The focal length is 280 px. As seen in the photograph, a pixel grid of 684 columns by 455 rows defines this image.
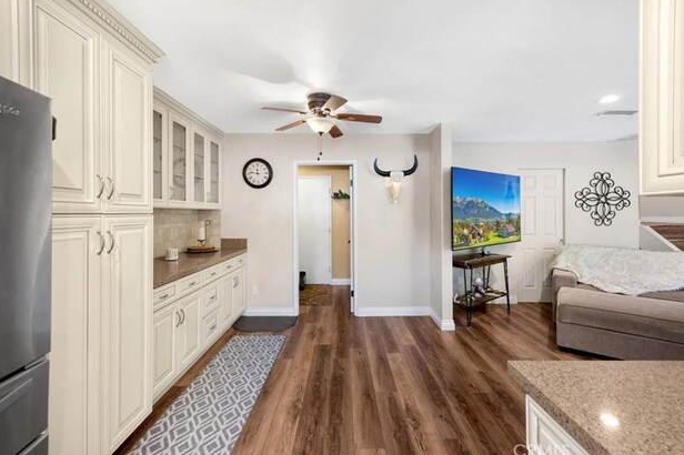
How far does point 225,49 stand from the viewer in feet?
6.03

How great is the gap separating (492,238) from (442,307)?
4.12 feet

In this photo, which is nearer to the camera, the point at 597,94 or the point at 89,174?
the point at 89,174

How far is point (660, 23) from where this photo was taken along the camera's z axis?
26.5 inches

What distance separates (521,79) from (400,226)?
208 centimetres

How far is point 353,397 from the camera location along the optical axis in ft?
6.99

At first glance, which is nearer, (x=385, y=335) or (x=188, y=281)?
(x=188, y=281)

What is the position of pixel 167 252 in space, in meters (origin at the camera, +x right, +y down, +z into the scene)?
(-1.91, 0.27, 2.99)

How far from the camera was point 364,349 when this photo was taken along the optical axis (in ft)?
9.50

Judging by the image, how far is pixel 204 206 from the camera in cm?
329

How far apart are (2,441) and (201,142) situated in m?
3.00

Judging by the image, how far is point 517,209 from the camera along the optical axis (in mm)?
4043

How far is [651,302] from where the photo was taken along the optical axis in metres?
2.62

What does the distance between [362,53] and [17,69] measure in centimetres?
173

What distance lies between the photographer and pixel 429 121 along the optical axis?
3.27 metres

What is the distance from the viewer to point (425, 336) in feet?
10.4

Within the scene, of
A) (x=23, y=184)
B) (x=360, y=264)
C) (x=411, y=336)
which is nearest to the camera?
(x=23, y=184)

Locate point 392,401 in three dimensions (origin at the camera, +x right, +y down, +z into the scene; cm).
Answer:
(38, 131, 209)

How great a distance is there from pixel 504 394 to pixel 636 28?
8.57 feet

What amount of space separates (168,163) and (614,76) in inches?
156

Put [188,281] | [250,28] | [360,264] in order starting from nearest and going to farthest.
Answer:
[250,28] → [188,281] → [360,264]

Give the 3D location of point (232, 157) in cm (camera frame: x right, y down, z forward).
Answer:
(-150, -97, 375)

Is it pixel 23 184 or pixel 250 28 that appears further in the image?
pixel 250 28
